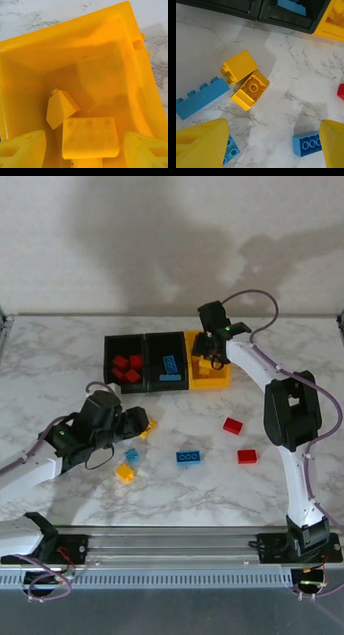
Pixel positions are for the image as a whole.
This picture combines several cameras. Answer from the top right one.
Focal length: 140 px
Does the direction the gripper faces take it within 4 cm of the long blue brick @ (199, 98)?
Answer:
no
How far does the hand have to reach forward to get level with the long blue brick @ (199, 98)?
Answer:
0.06 m
